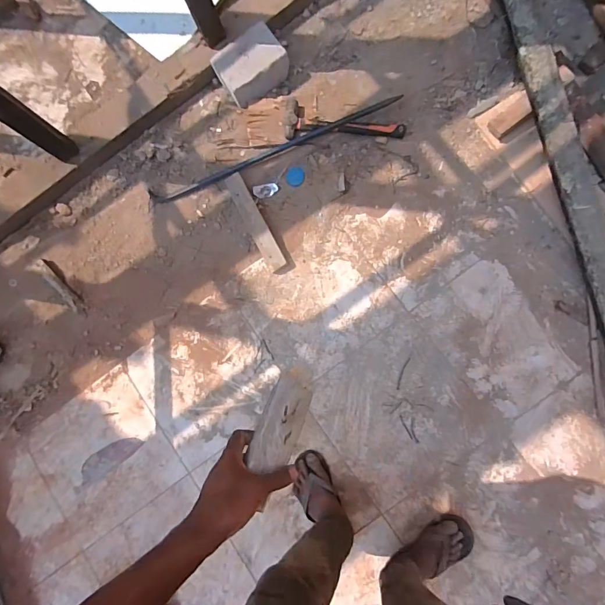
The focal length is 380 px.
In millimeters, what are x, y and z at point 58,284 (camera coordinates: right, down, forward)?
(-770, -58, 1198)

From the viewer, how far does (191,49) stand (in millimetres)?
1187

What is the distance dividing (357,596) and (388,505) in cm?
25.2

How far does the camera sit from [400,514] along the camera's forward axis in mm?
1025

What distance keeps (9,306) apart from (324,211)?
107.4 centimetres

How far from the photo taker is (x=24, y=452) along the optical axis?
115.0cm

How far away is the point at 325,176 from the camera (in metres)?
1.15

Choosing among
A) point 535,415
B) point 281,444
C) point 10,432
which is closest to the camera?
point 281,444

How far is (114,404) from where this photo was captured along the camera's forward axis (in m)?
1.15

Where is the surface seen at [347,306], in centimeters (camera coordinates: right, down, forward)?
(13.2, 1.3, 111.1)

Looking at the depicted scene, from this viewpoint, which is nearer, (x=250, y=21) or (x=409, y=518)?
(x=409, y=518)

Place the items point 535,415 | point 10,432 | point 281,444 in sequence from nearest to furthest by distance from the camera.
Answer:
point 281,444
point 535,415
point 10,432

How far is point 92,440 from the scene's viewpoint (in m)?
1.13

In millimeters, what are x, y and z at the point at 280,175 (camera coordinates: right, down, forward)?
(-67, -390, 1163)

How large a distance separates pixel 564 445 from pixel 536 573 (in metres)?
0.33

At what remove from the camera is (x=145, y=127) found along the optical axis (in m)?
1.23

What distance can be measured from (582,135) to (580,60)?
24.7 cm

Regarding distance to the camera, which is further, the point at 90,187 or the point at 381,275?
the point at 90,187

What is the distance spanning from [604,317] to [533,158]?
0.46m

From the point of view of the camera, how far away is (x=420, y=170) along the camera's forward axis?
1114 mm

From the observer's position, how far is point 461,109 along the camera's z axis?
1109 mm

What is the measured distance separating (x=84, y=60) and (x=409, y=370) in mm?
1480

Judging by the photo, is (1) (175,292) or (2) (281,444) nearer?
(2) (281,444)
